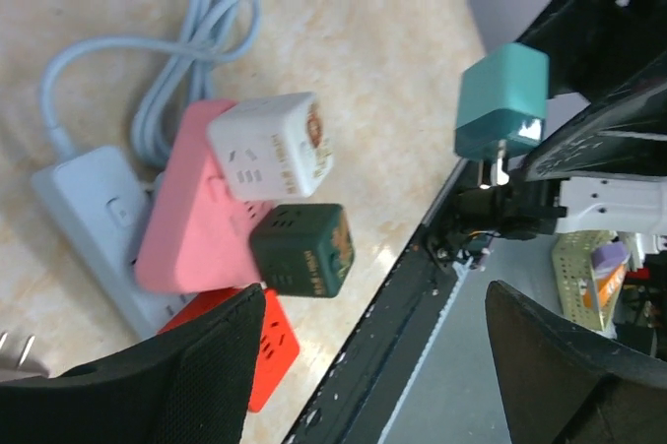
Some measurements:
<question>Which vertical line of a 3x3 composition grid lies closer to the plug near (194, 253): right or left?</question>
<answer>Left.</answer>
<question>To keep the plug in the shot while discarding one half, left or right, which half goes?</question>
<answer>Right.</answer>
